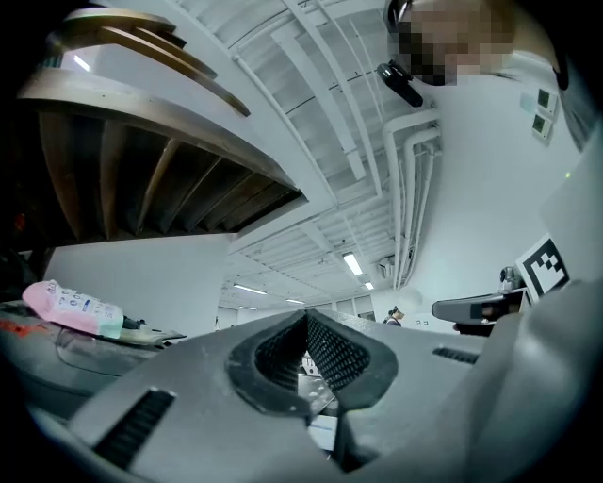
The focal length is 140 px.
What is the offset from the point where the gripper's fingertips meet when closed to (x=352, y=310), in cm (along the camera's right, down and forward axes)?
(196.7, 272.1, 506.0)

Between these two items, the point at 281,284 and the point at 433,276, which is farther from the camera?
the point at 281,284

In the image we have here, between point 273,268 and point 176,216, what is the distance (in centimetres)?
251.8

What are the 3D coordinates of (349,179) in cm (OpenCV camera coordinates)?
(49.1, -65.9, 141.6)

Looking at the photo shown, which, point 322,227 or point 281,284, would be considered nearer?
point 322,227

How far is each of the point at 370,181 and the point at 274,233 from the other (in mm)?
1363

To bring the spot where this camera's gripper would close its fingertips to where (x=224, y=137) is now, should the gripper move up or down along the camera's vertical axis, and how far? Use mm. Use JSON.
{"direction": "up", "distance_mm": 606}

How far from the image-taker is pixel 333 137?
45.87 inches

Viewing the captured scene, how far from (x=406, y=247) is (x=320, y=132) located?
2.343 m

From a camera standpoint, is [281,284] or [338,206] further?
[281,284]

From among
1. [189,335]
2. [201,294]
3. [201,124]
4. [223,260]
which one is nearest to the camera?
[201,124]

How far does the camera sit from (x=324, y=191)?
1.409 meters

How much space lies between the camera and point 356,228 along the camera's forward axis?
233.9 centimetres

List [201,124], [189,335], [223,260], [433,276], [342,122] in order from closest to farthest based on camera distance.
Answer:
[201,124] < [342,122] < [189,335] < [223,260] < [433,276]

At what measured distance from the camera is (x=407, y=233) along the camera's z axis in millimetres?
1893

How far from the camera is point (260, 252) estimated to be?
9.278 ft

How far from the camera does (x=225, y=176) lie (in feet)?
2.956

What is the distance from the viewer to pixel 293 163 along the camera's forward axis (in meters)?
1.128

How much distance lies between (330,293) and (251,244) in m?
4.116

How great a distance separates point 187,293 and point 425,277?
4.184 meters

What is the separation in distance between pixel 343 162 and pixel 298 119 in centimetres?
64.6

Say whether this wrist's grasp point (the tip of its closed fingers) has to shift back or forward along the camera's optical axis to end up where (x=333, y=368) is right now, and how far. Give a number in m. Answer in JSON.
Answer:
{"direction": "back", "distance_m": 0.042}

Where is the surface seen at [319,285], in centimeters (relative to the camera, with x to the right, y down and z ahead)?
(56.6, 150.1, 469.1)

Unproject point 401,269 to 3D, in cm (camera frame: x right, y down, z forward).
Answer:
(255.0, 72.9, 322.1)

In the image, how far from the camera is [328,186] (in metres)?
1.348

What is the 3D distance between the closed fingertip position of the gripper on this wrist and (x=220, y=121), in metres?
0.994

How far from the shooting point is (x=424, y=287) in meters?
2.696
